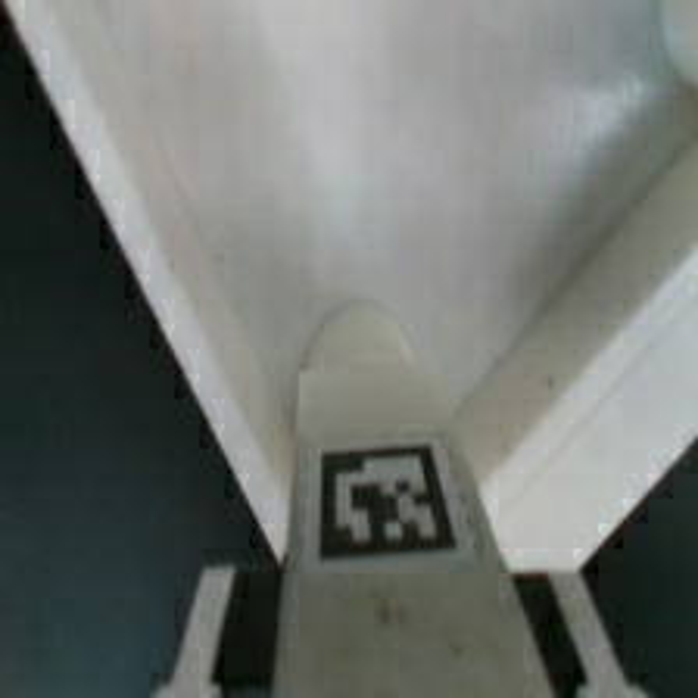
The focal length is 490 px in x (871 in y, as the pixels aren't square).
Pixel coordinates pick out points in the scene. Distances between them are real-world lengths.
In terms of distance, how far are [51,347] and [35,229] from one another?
0.059ft

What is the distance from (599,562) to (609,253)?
60 mm

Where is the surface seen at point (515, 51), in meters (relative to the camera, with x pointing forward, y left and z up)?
(0.129, -0.042, 0.043)

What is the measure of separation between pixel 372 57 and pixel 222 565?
0.302 feet

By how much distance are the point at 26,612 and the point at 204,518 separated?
0.054 m

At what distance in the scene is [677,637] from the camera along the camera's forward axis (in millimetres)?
170

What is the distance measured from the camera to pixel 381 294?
0.137 metres

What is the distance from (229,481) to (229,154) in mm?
52

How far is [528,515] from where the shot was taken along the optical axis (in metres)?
0.125

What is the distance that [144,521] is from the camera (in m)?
0.142

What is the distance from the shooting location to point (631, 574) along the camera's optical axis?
0.163m

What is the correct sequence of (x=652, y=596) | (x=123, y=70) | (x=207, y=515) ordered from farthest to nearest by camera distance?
(x=652, y=596)
(x=207, y=515)
(x=123, y=70)

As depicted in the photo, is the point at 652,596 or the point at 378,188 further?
the point at 652,596

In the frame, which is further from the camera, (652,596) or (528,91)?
(652,596)

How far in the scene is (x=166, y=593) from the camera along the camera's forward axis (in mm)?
147

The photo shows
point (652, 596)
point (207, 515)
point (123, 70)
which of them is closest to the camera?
point (123, 70)

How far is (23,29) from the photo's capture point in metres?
0.094

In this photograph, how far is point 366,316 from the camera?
0.440 ft

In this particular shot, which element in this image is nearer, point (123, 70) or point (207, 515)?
point (123, 70)

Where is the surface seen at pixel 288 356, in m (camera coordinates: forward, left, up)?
(0.137, 0.018, -0.002)

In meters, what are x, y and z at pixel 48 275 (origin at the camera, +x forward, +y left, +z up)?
(0.127, 0.079, 0.010)

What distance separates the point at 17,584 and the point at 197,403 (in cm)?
6.1

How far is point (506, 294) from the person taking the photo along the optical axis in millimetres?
141
